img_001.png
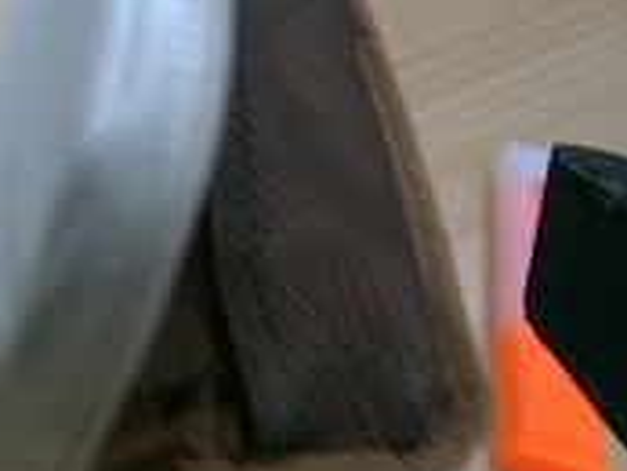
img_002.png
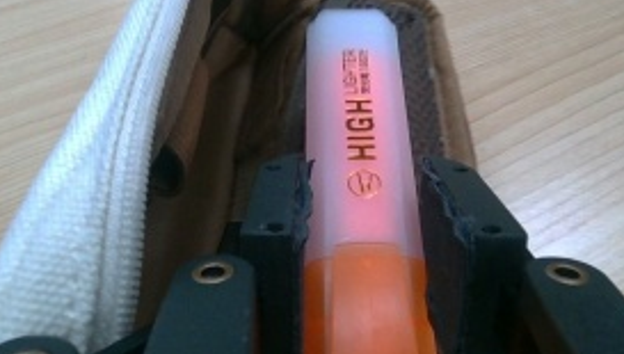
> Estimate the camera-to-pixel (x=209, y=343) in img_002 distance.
2.4 in
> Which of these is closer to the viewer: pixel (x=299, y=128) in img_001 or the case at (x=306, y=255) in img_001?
the case at (x=306, y=255) in img_001
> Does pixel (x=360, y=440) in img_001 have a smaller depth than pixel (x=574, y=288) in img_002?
nope
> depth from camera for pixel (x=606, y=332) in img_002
2.4 in
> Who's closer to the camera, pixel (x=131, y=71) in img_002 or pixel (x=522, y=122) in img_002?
pixel (x=131, y=71) in img_002
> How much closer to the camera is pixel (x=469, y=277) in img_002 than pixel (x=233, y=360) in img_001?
3.0 in
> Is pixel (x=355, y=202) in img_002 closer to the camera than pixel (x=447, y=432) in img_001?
yep
